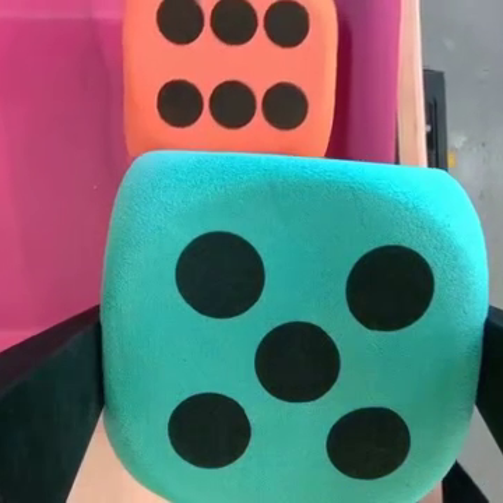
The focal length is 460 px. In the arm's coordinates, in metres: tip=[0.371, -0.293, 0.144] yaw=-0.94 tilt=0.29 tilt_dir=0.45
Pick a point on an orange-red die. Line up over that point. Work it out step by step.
Orange-red die: at (231, 60)
Spot straight below the gripper: (295, 327)
Gap right in the picture ≈ -0.015 m
Gap up in the picture ≈ 0.081 m
Picture right, in the arm's axes = (cos(yaw), sin(yaw)) = (cos(-0.94), sin(-0.94)) = (0.590, -0.808)
Picture up, in the arm's axes = (-sin(yaw), cos(yaw)) = (0.808, 0.590)
Move = gap right × picture right + gap up × picture up = -0.015 × (0.590, -0.808) + 0.081 × (0.808, 0.590) = (0.057, 0.060) m
Goal = tip + move = (0.371, -0.293) + (0.057, 0.060) = (0.428, -0.233) m
Distance to move = √(0.057² + 0.060²) = 0.083 m
Already lined up (within 0.02 m)? 0.083 ≥ 0.02, so no
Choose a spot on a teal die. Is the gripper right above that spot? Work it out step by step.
Teal die: at (296, 281)
Spot straight below the gripper: (295, 327)
Gap right in the picture ≈ -0.003 m
Gap up in the picture ≈ 0.013 m
Picture right, in the arm's axes = (cos(yaw), sin(yaw)) = (cos(-0.94), sin(-0.94)) = (0.590, -0.808)
Picture up, in the arm's axes = (-sin(yaw), cos(yaw)) = (0.808, 0.590)
Move = gap right × picture right + gap up × picture up = -0.003 × (0.590, -0.808) + 0.013 × (0.808, 0.590) = (0.009, 0.010) m
Goal = tip + move = (0.371, -0.293) + (0.009, 0.010) = (0.380, -0.283) m
Distance to move = √(0.009² + 0.010²) = 0.013 m
Lined up (within 0.02 m)? 0.013 < 0.02, so yes
